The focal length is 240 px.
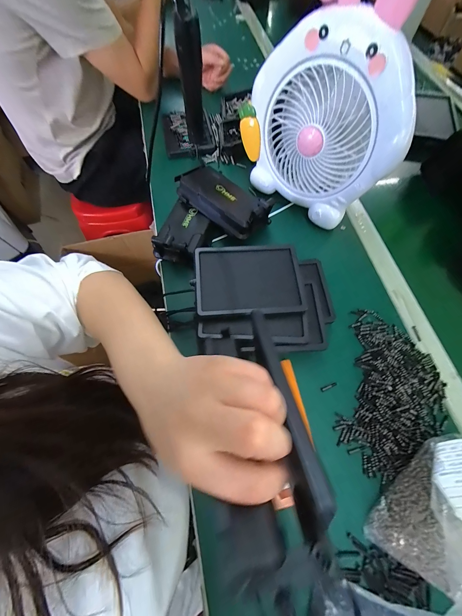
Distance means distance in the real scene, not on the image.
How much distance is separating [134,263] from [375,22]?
1.03 metres

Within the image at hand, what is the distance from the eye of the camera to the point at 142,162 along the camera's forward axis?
2.311 ft

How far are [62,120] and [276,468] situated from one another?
0.93 m

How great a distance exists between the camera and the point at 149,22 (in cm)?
51.8

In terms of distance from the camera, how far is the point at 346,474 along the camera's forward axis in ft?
1.08

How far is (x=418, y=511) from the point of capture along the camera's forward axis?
0.915 feet

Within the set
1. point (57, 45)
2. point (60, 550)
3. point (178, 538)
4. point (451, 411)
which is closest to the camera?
point (60, 550)

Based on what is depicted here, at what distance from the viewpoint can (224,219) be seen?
441mm

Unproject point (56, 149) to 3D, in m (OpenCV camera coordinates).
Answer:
(-0.519, -0.471, 0.709)

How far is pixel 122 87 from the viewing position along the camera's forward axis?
0.66 m

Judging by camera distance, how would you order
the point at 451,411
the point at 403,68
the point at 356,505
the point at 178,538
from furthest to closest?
the point at 451,411
the point at 356,505
the point at 403,68
the point at 178,538

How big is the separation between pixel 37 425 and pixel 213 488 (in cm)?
12.5

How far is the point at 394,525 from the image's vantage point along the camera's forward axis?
0.29 meters

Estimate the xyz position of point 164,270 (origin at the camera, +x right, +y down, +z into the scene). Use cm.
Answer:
(-13.1, -7.4, 47.0)

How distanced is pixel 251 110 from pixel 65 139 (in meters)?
0.61

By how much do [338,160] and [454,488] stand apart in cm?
44.6

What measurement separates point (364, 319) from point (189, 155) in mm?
518

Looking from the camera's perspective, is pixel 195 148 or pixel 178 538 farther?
pixel 195 148

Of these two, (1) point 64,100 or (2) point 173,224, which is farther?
(1) point 64,100

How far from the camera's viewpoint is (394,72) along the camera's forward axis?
27.8 centimetres

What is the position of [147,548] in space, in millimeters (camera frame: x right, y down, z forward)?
(-71, 203, 201)

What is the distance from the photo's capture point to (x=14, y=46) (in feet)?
1.75

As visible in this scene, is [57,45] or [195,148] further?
[57,45]
